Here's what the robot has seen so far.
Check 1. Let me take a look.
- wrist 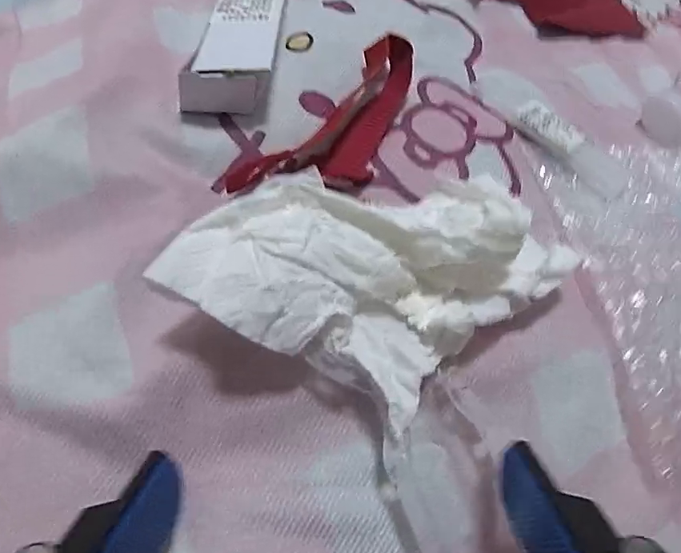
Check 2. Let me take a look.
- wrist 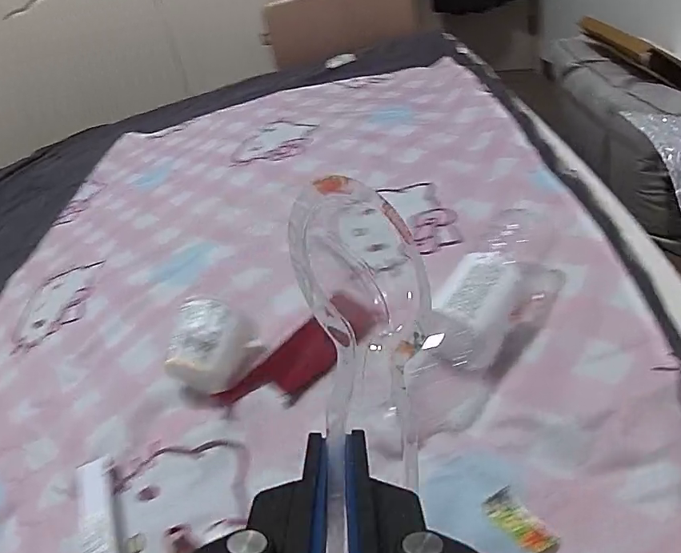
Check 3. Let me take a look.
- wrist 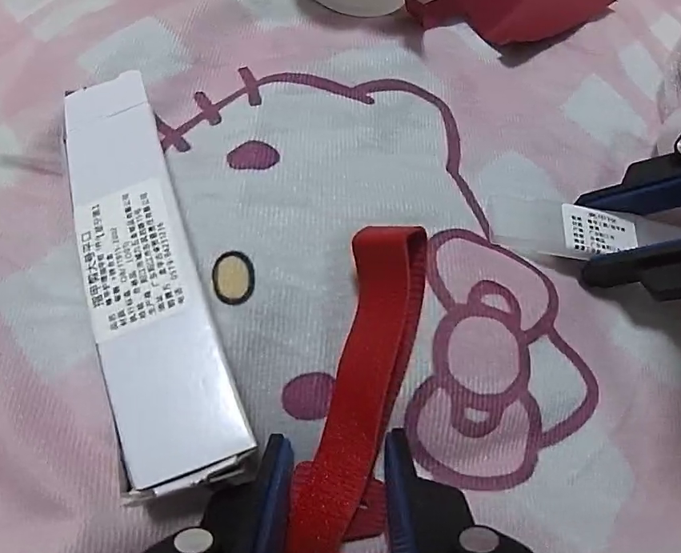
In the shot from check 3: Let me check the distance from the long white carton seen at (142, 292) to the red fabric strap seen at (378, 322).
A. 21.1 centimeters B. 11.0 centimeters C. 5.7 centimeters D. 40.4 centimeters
C

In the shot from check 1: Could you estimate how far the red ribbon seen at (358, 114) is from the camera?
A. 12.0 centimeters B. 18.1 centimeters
B

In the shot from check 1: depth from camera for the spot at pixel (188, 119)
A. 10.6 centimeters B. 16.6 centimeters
B

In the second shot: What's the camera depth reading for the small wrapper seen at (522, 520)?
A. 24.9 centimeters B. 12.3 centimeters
A

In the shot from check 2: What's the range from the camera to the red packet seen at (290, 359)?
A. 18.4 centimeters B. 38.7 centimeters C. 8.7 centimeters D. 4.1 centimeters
B

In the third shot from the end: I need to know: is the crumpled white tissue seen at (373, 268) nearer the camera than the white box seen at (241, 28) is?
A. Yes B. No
A

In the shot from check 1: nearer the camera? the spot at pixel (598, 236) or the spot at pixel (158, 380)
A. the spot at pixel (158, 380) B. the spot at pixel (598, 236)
A

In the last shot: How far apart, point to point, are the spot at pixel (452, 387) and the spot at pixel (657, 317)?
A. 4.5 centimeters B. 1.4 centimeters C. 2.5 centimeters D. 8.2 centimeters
D

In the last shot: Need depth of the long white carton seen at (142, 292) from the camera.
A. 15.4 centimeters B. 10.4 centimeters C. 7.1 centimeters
B

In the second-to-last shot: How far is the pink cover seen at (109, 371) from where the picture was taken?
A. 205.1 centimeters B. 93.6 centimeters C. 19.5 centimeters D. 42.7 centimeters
D

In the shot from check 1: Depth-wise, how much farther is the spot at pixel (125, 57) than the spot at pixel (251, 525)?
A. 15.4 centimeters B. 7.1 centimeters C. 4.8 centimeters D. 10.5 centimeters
B

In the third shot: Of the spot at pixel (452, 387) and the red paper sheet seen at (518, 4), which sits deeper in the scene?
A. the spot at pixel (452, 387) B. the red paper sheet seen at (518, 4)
B

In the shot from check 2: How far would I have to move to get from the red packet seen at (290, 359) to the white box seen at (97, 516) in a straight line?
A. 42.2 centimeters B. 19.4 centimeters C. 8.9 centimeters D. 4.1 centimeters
B

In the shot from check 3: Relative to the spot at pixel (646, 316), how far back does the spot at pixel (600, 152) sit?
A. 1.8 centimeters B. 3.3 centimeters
B

